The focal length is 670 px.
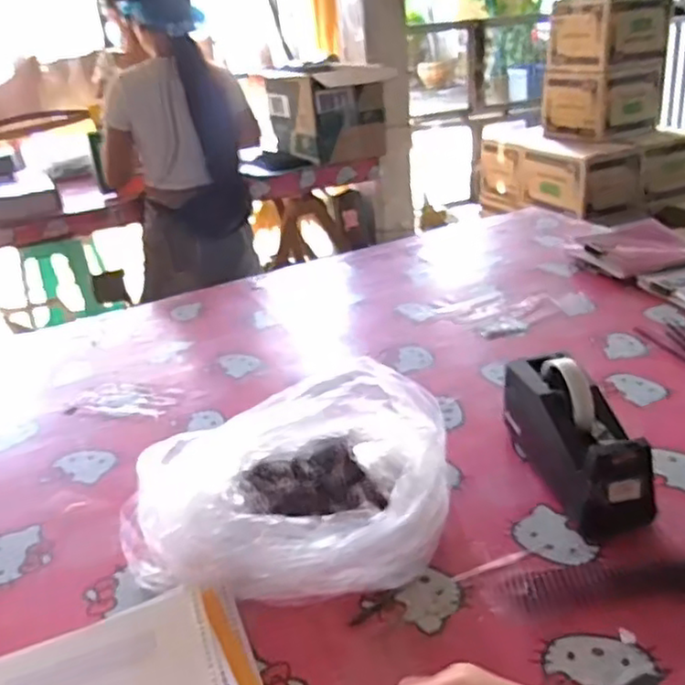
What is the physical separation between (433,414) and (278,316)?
53.2 cm

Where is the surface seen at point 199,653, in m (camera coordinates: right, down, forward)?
(-0.110, 0.241, 0.519)

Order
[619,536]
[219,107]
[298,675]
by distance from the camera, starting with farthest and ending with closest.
[219,107]
[619,536]
[298,675]

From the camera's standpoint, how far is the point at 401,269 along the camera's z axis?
1281 millimetres

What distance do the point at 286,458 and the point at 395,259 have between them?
2.230 ft

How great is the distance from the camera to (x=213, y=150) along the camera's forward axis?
73.39 inches

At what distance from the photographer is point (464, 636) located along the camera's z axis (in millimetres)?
549

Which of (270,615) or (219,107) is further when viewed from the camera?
(219,107)

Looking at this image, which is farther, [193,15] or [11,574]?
[193,15]

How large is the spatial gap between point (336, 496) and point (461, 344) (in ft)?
1.294

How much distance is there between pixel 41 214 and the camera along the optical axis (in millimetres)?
2016

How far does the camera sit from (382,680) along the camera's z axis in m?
0.524

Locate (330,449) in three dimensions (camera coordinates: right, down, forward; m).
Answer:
(-0.014, 0.126, 0.784)

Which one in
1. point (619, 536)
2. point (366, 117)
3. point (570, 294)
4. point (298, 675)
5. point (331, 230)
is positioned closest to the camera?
point (298, 675)

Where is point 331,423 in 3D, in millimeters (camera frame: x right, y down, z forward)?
(-13, 95, 777)

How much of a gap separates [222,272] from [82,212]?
479 mm

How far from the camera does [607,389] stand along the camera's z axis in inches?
33.61

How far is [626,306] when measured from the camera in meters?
1.069

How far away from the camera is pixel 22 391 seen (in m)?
1.022

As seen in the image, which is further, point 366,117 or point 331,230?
point 331,230

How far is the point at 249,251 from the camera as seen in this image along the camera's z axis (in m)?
2.026

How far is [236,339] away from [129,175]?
0.979 metres

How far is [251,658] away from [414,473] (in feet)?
0.705
